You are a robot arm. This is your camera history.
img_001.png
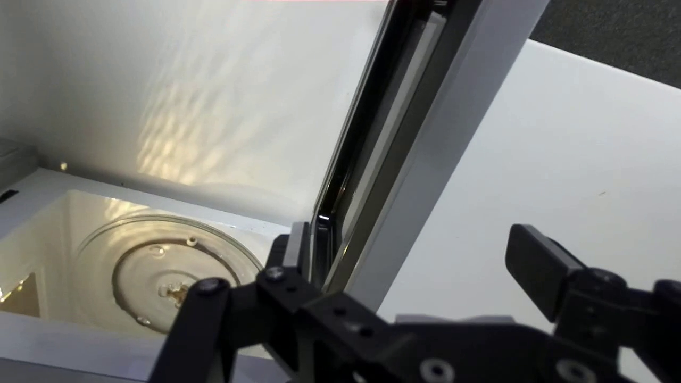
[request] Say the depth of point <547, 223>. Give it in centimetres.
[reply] 52 centimeters.
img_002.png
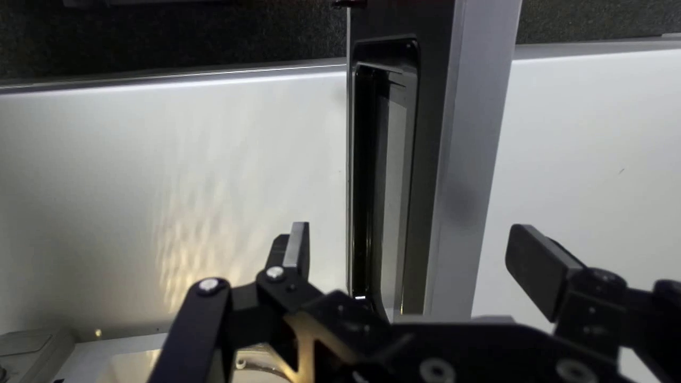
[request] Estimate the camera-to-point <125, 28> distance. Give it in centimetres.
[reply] 116 centimeters.
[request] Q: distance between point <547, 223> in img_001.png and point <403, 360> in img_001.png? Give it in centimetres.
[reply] 53 centimeters.
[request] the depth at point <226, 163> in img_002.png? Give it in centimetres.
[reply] 41 centimeters.
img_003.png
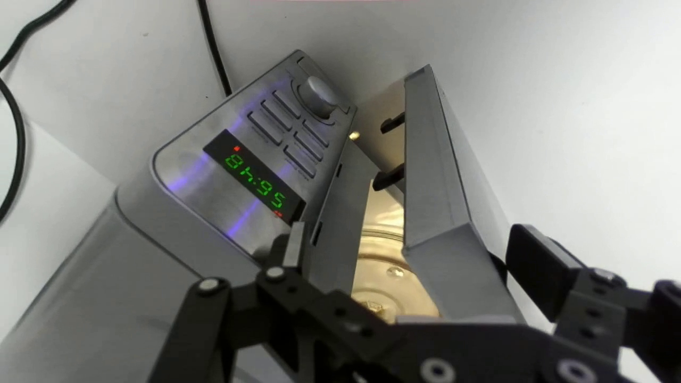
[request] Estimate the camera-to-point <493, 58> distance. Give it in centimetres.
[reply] 32 centimeters.
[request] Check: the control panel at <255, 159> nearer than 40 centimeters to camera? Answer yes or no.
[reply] Yes.
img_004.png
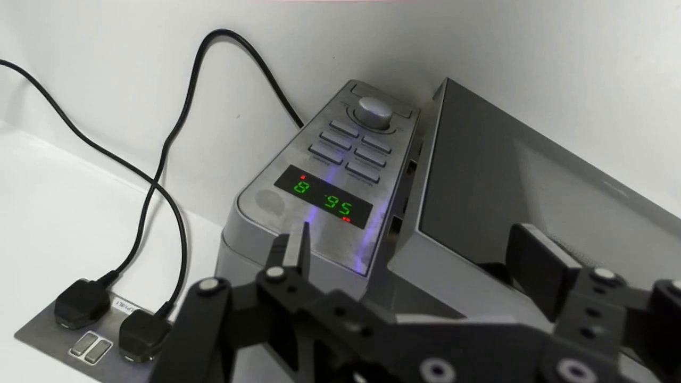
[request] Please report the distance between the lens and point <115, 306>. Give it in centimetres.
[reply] 44 centimeters.
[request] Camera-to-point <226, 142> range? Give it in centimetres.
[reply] 48 centimeters.
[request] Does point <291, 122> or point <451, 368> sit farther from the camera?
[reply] Point <291, 122>.
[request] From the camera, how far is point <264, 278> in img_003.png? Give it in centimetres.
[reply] 11 centimeters.
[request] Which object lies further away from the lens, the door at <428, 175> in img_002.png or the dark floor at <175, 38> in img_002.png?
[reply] The dark floor.
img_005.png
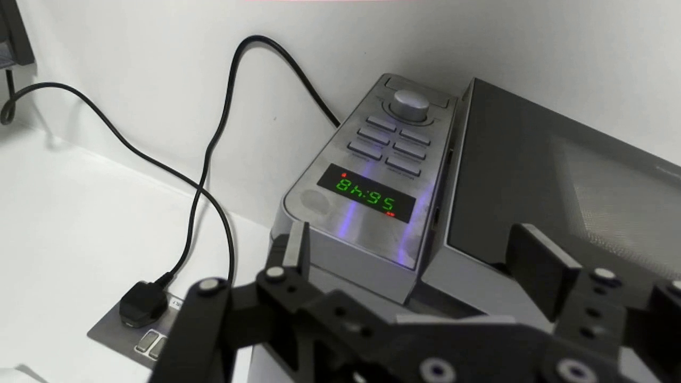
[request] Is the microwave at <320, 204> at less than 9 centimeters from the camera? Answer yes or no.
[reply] No.
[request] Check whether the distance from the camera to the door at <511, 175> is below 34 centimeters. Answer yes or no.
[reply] Yes.
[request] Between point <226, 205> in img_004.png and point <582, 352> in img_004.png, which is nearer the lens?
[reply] Point <582, 352> in img_004.png.
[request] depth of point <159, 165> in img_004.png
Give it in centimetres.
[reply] 53 centimeters.
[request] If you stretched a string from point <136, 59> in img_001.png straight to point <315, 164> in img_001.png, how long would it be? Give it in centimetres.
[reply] 23 centimeters.
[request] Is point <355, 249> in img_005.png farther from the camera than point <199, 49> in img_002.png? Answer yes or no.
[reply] No.
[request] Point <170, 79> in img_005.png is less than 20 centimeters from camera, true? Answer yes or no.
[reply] No.
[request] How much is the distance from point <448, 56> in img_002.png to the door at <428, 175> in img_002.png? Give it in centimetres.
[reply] 5 centimeters.
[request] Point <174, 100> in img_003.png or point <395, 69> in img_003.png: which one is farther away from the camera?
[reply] Point <174, 100> in img_003.png.
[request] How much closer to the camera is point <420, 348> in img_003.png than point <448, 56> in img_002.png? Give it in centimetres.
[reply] 7 centimeters.
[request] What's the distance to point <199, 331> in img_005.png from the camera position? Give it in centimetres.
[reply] 9 centimeters.
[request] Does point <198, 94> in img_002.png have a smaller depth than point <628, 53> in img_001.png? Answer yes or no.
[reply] Yes.
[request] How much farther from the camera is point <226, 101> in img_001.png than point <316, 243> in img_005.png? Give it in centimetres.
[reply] 25 centimeters.
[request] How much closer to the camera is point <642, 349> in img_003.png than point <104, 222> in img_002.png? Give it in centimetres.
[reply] 30 centimeters.
